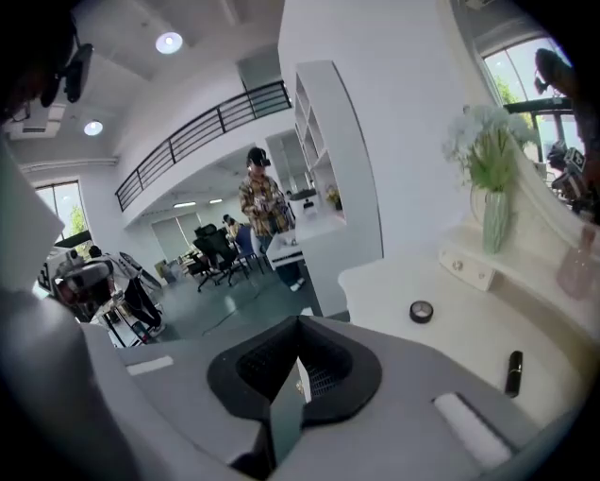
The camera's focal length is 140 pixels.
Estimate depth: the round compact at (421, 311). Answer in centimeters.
Estimated at 22.2 centimeters.
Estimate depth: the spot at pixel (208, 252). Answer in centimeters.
Estimated at 219.4 centimeters.
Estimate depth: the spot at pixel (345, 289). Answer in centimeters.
Estimated at 40.6 centimeters.
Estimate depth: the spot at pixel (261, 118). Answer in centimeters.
Estimated at 236.6 centimeters.
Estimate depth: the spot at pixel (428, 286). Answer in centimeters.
Estimated at 28.0 centimeters.
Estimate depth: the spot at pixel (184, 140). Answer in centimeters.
Estimated at 245.1 centimeters.
